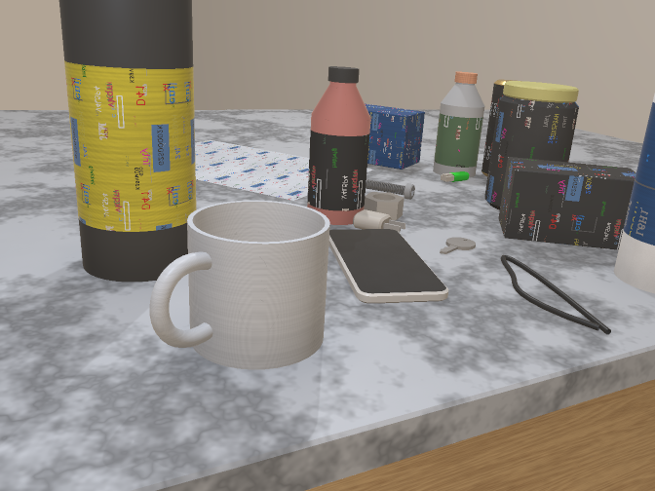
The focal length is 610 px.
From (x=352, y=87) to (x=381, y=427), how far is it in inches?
14.68

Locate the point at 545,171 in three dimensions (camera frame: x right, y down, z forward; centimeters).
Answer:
(21.2, -7.2, 58.5)

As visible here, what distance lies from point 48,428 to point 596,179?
1.650 ft

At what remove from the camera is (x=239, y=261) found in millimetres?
335

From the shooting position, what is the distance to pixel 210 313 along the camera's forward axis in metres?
0.354

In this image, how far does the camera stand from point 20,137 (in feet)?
3.058

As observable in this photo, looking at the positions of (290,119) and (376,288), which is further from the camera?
(290,119)

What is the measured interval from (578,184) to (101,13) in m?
0.437

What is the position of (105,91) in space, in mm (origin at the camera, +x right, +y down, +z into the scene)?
(-148, -104, 417)

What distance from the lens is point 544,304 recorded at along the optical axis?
17.87 inches

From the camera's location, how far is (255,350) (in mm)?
354

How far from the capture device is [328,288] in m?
0.471

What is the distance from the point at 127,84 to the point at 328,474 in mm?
283

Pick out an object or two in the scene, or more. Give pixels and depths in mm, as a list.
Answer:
- mug (250,284): 339 mm
- bolt (392,188): 731 mm
- plug (455,176): 821 mm
- key (457,245): 574 mm

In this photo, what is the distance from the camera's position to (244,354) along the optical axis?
0.355m

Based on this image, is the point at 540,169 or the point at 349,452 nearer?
the point at 349,452

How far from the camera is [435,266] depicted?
0.528 m

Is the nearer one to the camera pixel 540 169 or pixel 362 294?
pixel 362 294
